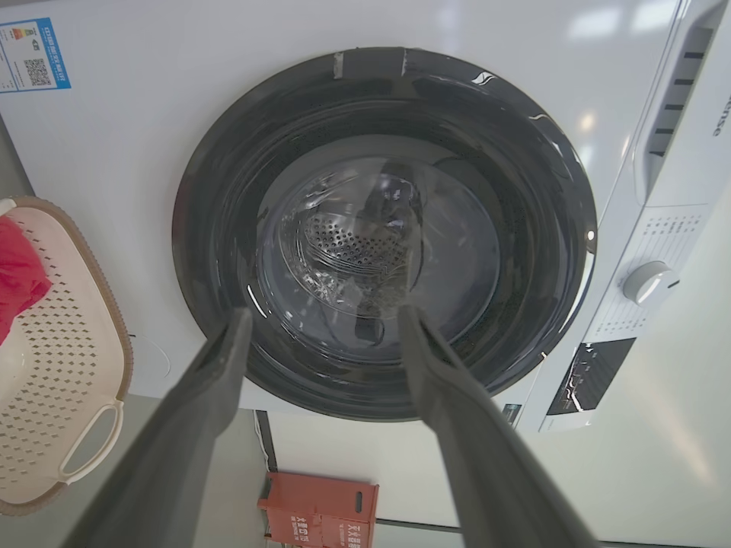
Query: Pixel (94, 434) closer than 100 cm to the lens?
Options: Yes | No
Result: Yes
Query: Pixel (518, 93) is how far from pixel (382, 313)?
Options: 33.8 cm | 18.1 cm | 9.7 cm
Result: 33.8 cm
Query: How much farther than pixel (253, 81) is pixel (382, 313) from the camera?
Options: 21.2 cm | 5.4 cm | 10.7 cm | 2.7 cm
Result: 21.2 cm
Query: camera to pixel (628, 139) distance pls
Options: 58.9 cm | 39.0 cm | 88.8 cm | 133.9 cm
Result: 39.0 cm
Query: What's the distance from my viewpoint to pixel (518, 93)?
Options: 34.7 cm | 51.0 cm
Result: 34.7 cm
